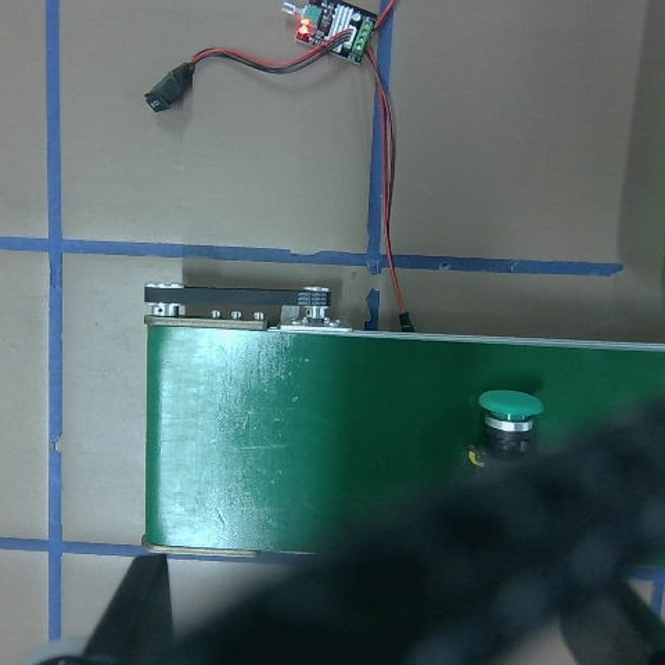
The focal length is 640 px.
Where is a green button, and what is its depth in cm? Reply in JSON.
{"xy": [510, 405], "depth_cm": 40.1}
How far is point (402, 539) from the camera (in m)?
0.189
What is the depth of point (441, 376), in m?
0.414
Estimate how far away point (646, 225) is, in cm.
47.4
